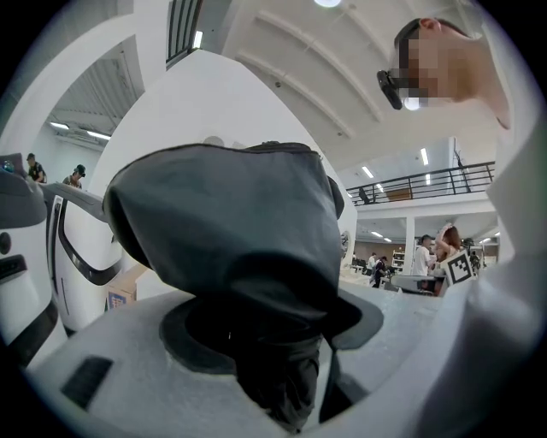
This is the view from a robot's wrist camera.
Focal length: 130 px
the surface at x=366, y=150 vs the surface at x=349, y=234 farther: surface at x=366, y=150
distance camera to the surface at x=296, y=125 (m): 1.84
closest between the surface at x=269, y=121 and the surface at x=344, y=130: surface at x=269, y=121
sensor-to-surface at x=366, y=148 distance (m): 4.71
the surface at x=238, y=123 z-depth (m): 1.31
